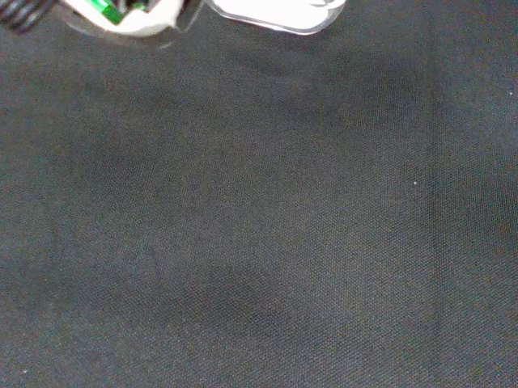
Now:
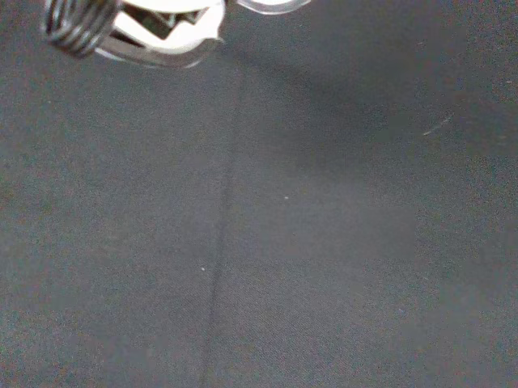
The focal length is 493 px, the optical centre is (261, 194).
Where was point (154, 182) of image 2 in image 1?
[333, 75]
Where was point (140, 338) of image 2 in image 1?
[339, 265]
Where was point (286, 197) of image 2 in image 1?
[505, 91]
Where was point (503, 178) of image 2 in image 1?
out of view
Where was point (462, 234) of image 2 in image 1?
out of view
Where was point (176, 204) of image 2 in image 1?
[363, 102]
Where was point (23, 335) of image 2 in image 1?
[199, 256]
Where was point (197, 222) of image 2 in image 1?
[393, 124]
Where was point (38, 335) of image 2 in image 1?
[216, 257]
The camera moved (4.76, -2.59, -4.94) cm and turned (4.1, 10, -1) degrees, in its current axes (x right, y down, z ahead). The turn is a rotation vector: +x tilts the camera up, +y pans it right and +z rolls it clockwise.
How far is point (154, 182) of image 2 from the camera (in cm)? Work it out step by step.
Match in image 1: (333, 75)
Lens distortion: small
Without the rotation = (333, 75) rotated by (-4.1, -10, 1) degrees = (248, 113)
Disparity in x = 248 − 154 = 94 px
Pixels from centre = 248 − 261 = -13 px
Depth = (focal length × move right − pixels from centre × move ahead) ÷ disparity = (493 × 4.76 − (-13) × (-4.94)) ÷ 94 = (2346.68 − 64.22) ÷ 94 = 2282.46 ÷ 94 = 24.3 cm
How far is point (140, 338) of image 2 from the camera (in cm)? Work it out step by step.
Match in image 1: (339, 265)
Lens distortion: small
Without the rotation = (339, 265) rotated by (-4.1, -10, 1) degrees = (251, 301)
Disparity in x = 251 − 140 = 111 px
Pixels from centre = 251 − 261 = -10 px
Depth = (focal length × move right − pixels from centre × move ahead) ÷ disparity = (493 × 4.76 − (-10) × (-4.94)) ÷ 111 = (2346.68 − 49.4) ÷ 111 = 2297.28 ÷ 111 = 20.7 cm
